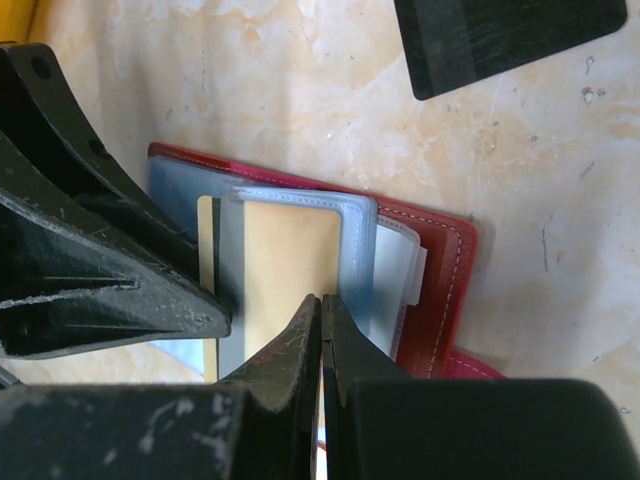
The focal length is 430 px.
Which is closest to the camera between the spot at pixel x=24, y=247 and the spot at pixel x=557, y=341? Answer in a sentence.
Between the spot at pixel x=24, y=247 and the spot at pixel x=557, y=341, the lens is nearest to the spot at pixel x=557, y=341.
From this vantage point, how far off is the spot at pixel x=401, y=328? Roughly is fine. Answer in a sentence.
The distance between the lens and the spot at pixel x=401, y=328 is 0.14 metres.
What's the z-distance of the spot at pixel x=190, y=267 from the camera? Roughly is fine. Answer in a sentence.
The spot at pixel x=190, y=267 has a depth from the camera of 0.17 metres.
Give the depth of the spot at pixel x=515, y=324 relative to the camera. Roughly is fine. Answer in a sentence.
The spot at pixel x=515, y=324 appears at a camera distance of 0.12 metres.
